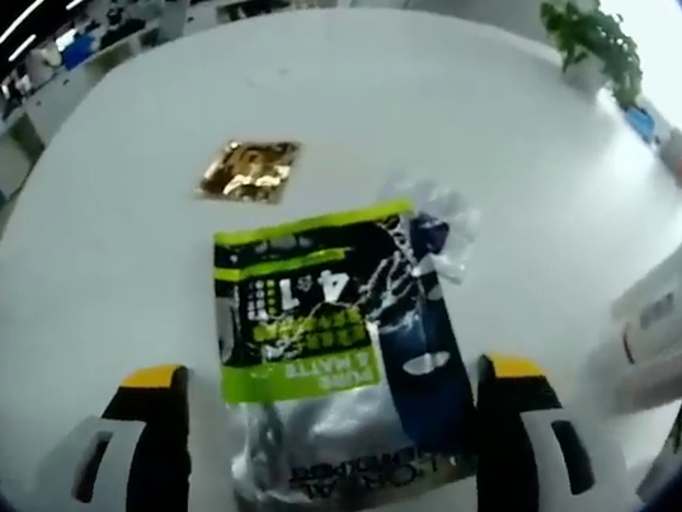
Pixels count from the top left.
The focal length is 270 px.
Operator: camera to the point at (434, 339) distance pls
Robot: 123 millimeters.
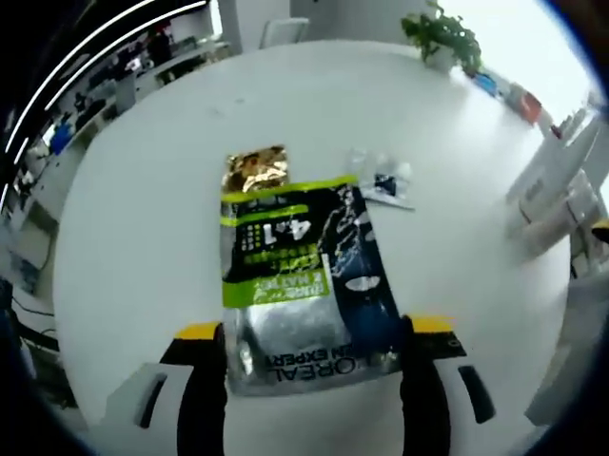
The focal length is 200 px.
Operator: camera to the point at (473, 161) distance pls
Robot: 198 millimeters.
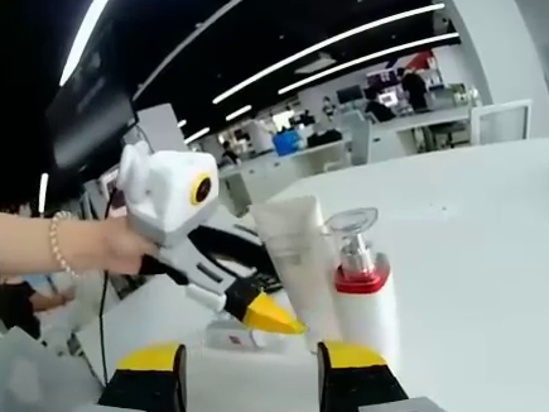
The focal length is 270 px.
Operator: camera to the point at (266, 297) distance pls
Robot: 210 millimeters.
